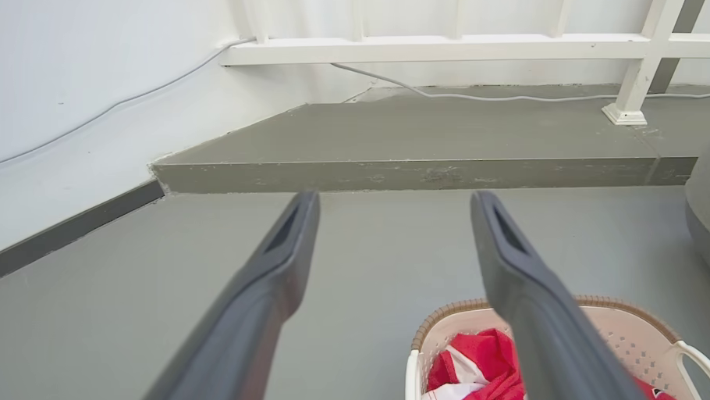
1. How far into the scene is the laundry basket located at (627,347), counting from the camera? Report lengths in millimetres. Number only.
413
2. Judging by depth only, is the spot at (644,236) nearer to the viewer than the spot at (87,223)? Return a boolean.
True
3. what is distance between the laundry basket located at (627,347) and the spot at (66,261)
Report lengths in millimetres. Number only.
860
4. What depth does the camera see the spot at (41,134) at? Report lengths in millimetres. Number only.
618
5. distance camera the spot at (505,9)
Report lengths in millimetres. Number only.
791
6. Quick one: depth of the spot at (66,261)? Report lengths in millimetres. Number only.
689
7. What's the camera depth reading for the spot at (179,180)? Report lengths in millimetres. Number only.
783
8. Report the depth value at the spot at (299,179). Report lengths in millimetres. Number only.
762
